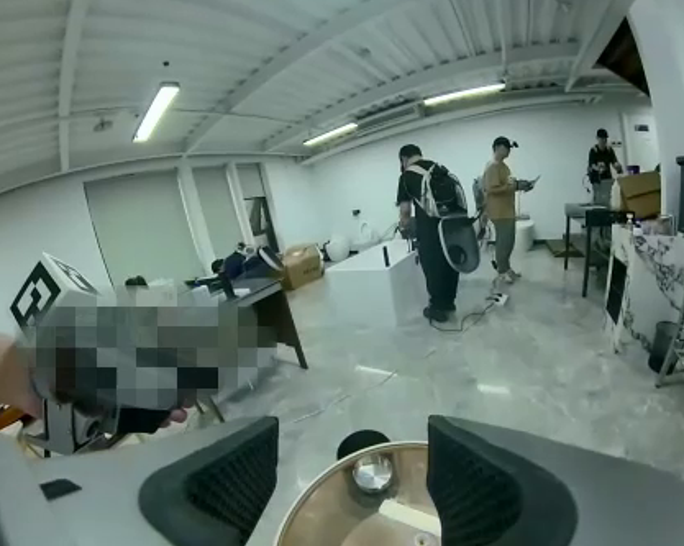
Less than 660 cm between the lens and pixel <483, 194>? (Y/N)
Y
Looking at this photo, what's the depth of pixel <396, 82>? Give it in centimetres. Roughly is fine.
324 cm
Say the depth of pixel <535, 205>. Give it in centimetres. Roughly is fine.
386 cm
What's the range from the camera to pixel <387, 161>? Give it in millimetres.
5265 mm
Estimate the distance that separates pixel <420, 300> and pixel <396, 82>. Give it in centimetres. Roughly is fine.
326 cm
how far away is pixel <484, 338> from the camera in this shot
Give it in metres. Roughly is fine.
1.72 m
